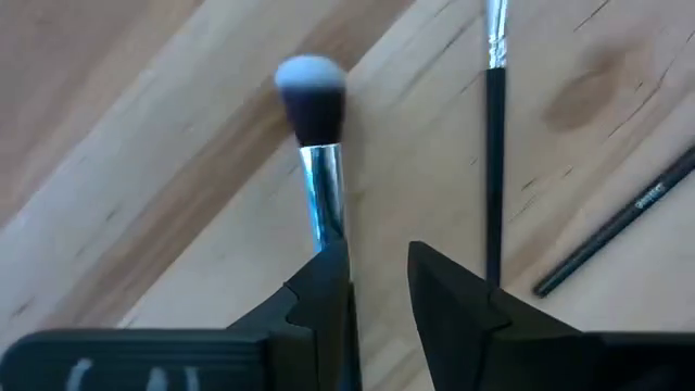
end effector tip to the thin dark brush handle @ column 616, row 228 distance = 0.10m
